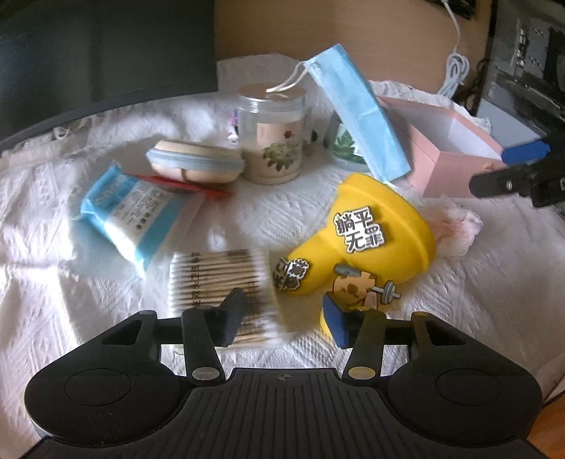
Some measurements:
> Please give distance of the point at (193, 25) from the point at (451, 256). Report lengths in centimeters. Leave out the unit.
39.4
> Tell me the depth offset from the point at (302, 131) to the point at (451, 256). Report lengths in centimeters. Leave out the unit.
-4.6
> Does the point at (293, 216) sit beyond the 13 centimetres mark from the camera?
yep
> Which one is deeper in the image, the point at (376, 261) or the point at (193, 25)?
point at (193, 25)
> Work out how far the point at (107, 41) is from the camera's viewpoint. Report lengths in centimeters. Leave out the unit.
21.6
